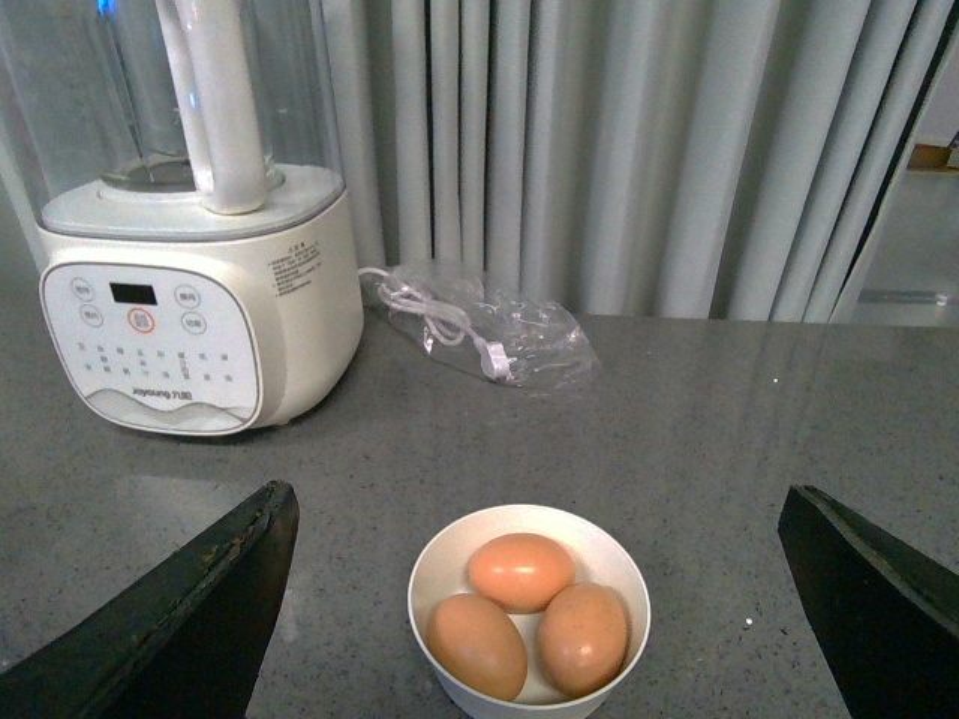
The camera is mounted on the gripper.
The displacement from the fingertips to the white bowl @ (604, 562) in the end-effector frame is 5.8 centimeters right, 18.1 centimeters down and 14.8 centimeters forward.
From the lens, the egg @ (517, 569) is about 30.9 centimeters away.
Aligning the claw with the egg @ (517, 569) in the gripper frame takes 1.1 centimeters right and 17.6 centimeters down.
